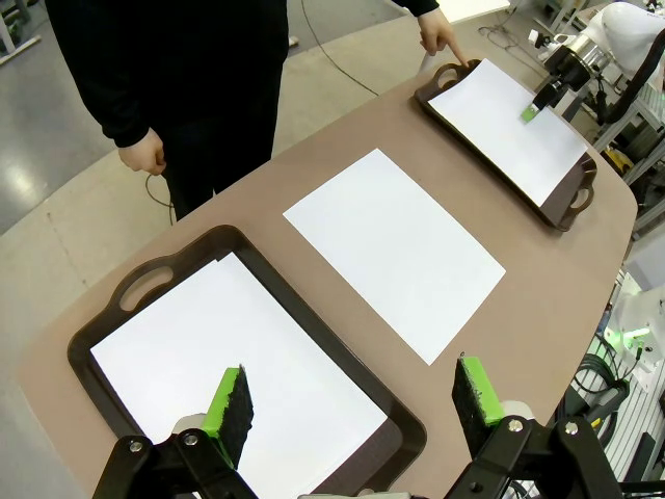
Camera-to-pixel 100,162 range (cm)? 147.8
Of pixel 128,271 and pixel 638,171, which sits deeper in the scene? pixel 638,171
i need the depth for pixel 473,256
[cm] 56.9
Check whether pixel 655,213 lies at a greater depth than pixel 414,334. (Y/N) Y
